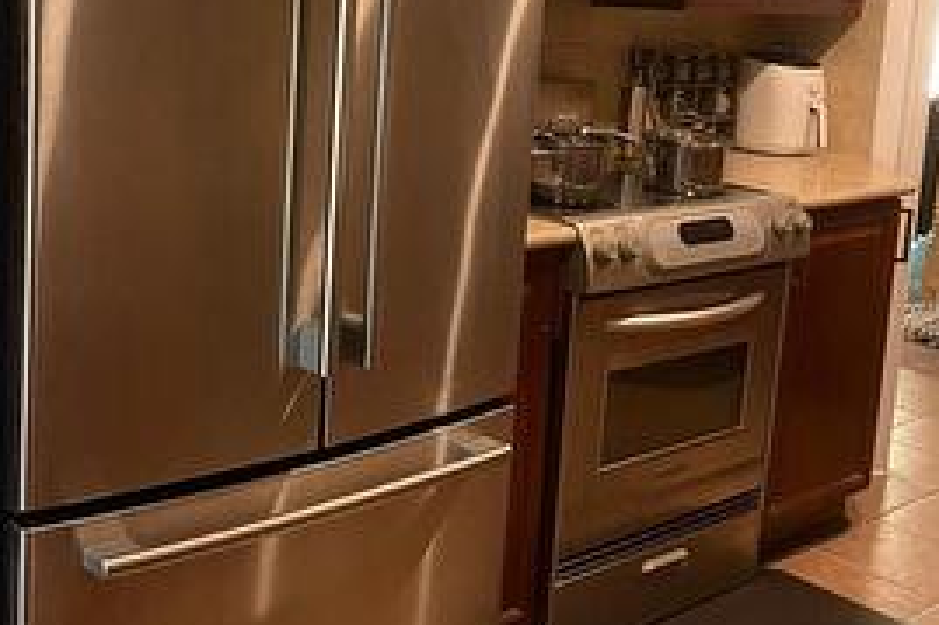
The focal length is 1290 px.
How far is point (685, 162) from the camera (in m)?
2.90
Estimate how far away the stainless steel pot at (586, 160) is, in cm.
265.2
